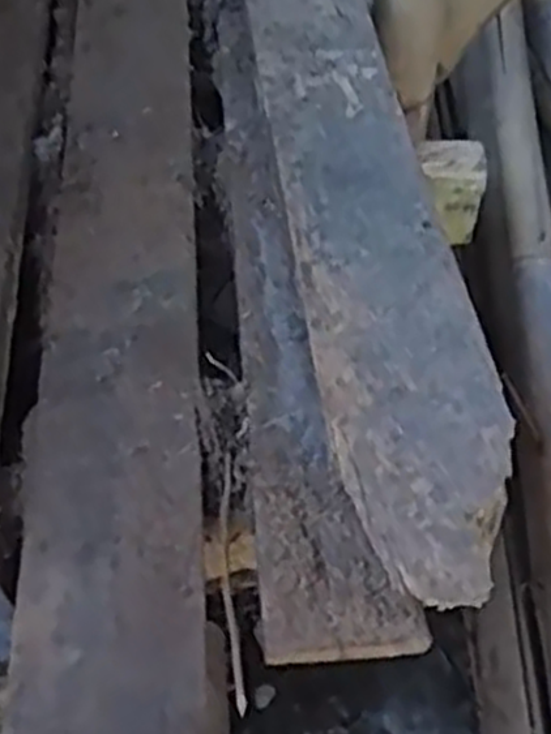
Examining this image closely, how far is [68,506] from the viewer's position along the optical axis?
1.518 ft

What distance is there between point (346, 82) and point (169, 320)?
218 millimetres

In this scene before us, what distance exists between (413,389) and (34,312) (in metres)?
0.21

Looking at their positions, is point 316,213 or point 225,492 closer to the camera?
point 225,492

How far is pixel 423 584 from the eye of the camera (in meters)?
0.42

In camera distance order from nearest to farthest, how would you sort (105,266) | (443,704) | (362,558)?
(362,558)
(105,266)
(443,704)

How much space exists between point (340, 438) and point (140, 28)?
38.1cm

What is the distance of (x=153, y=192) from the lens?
591 millimetres

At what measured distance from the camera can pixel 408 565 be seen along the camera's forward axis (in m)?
0.42

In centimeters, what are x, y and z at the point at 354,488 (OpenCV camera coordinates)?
(3.5, 5.3, 45.1)

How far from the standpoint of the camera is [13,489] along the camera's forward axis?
1.588ft

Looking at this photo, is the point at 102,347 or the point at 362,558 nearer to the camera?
the point at 362,558

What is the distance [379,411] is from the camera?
18.70 inches

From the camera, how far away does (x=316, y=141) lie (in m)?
0.60

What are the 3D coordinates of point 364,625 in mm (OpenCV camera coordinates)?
(37, 107, 429)

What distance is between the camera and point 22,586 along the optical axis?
44.5 centimetres

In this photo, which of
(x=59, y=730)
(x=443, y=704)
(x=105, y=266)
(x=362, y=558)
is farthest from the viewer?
(x=443, y=704)

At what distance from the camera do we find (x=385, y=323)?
1.672 feet

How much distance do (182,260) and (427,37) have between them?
0.38m

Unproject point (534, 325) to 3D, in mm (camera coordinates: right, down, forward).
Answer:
(187, -30, 724)

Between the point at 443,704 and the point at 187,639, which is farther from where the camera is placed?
the point at 443,704

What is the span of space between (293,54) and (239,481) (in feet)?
1.06

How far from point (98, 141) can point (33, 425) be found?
0.21 m
